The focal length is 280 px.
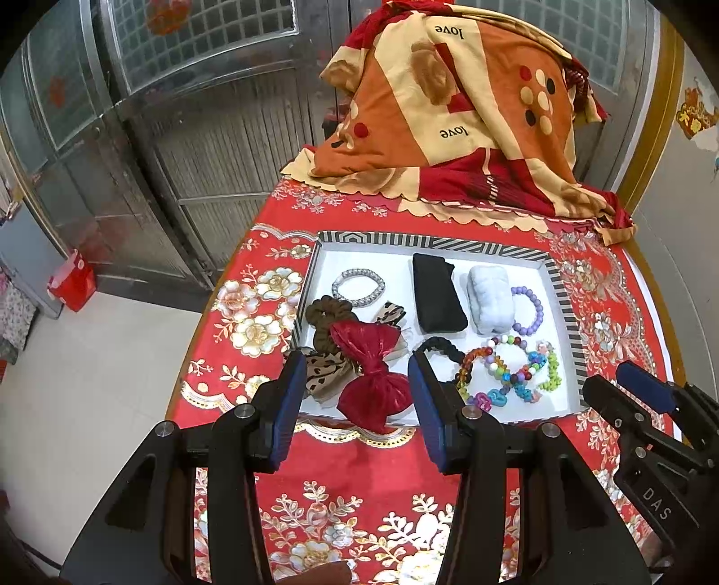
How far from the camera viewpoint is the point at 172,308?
4.397 ft

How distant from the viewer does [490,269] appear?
0.310m

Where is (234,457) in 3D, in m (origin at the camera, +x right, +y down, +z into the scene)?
(-0.032, 0.043, 0.058)

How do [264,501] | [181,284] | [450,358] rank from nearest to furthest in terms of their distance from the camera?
1. [264,501]
2. [450,358]
3. [181,284]

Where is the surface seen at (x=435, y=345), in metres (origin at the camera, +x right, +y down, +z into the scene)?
(0.083, 0.054, 0.279)

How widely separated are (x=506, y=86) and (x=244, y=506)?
2.167 ft

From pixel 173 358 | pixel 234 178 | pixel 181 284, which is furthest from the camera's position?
pixel 181 284

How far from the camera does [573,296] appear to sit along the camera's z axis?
32.7 centimetres

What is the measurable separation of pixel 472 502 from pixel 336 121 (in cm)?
77.8

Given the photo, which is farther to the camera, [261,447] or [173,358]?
[173,358]

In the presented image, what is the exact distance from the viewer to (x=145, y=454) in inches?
2.04

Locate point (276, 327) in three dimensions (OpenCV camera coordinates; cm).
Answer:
(-9.5, 3.9, 32.0)

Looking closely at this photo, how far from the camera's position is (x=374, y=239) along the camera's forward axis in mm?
356

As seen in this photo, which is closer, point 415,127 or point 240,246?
point 240,246

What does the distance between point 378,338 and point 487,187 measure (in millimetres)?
357

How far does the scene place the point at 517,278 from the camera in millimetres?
345

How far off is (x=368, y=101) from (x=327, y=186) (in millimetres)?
187

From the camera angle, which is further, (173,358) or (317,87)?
(173,358)

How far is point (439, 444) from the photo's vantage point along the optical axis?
0.235 ft

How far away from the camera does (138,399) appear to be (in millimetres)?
1047

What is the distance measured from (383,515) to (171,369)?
4.486 ft

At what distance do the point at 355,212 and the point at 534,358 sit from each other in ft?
1.115

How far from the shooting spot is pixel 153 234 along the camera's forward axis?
1.003 metres
